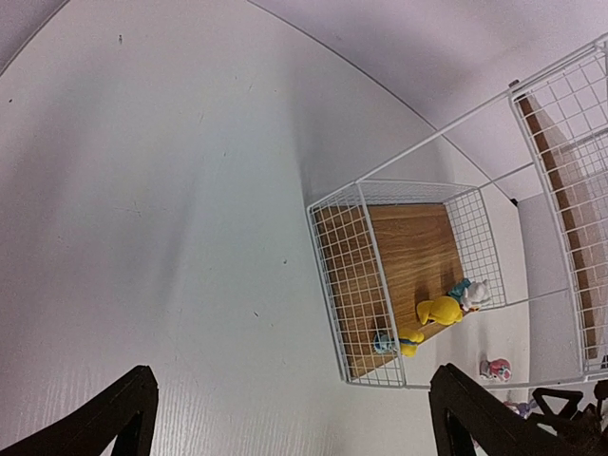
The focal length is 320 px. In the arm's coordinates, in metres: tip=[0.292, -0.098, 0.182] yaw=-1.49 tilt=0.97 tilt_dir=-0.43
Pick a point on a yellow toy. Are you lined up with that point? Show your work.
Yellow toy: at (444, 311)
Going straight down, the gripper lands at: (163, 354)
Error right in the image ≈ 0.311 m
Error up in the image ≈ 0.045 m
Image right, in the arm's axes = (cos(yaw), sin(yaw)) = (cos(-1.49), sin(-1.49)) = (0.081, -0.997)
Image up, in the arm's axes = (-sin(yaw), cos(yaw)) = (0.997, 0.081)
Move = error right · image right + error up · image up = 0.311 · (0.081, -0.997) + 0.045 · (0.997, 0.081) = (0.070, -0.306) m
Goal = tip + move = (0.292, -0.098) + (0.070, -0.306) = (0.362, -0.404) m
Distance to move = √(0.070² + (-0.306)²) = 0.314 m
Lined up (within 0.02 m)? 0.314 ≥ 0.02, so no
